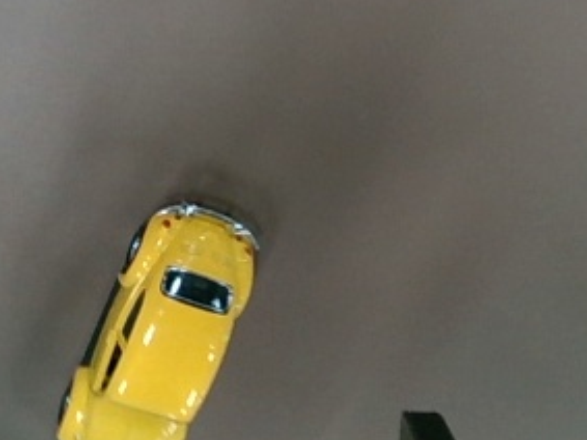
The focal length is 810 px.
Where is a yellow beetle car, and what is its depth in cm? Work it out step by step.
Pixel: (142, 378)
Edges: (102, 313), (220, 365)
Size in pixels = √((220 - 102)² + (365 - 313)²) = 129 px
Actual size ≈ 4.3 cm
Depth = focal length · actual size / size in pixels = 810 · 4.3 / 129 = 27.0 cm
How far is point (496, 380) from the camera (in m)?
0.318
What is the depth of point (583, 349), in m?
0.319
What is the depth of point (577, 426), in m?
0.327
